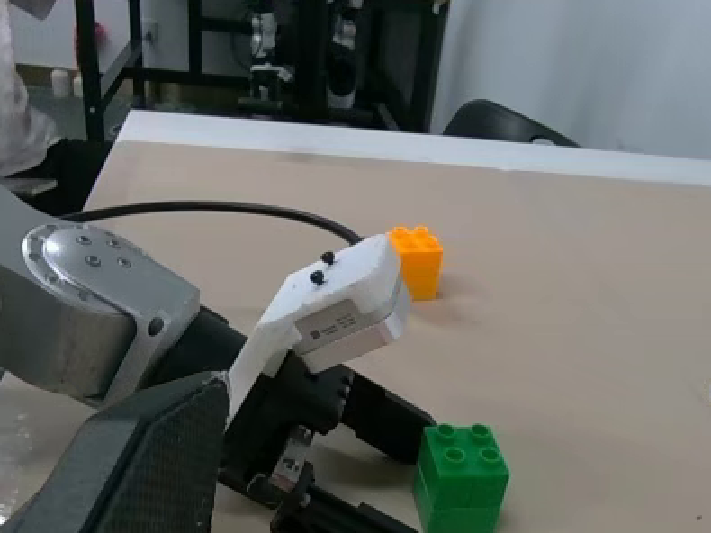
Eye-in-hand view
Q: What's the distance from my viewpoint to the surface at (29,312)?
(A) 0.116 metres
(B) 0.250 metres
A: B
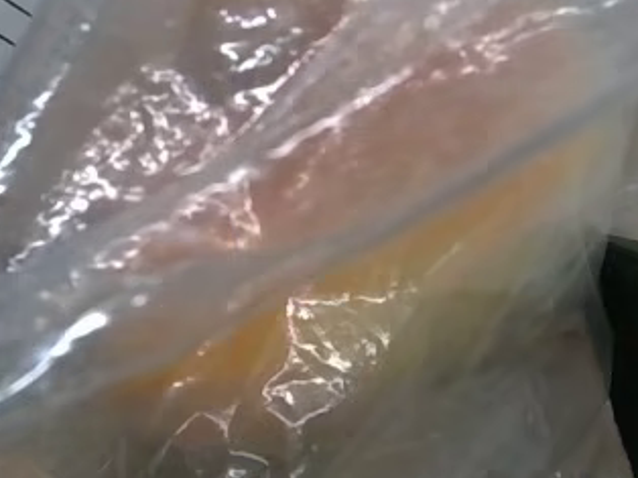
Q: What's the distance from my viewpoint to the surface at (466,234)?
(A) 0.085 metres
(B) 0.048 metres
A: A
